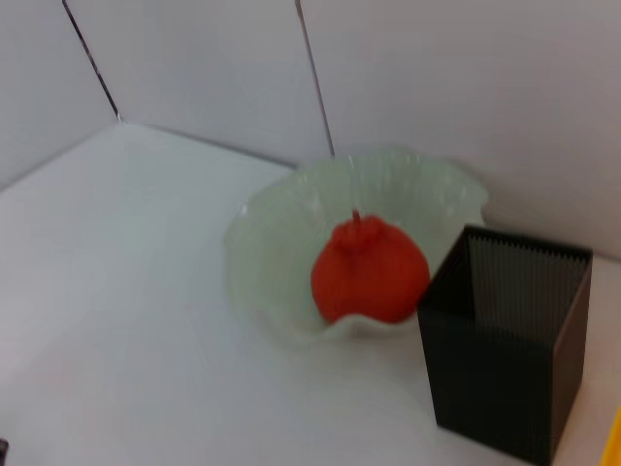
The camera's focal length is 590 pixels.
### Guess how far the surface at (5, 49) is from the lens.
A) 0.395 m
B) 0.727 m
B) 0.727 m

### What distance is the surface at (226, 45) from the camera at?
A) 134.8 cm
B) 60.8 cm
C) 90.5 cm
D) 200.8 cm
B) 60.8 cm

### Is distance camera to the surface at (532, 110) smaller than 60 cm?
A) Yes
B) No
A) Yes

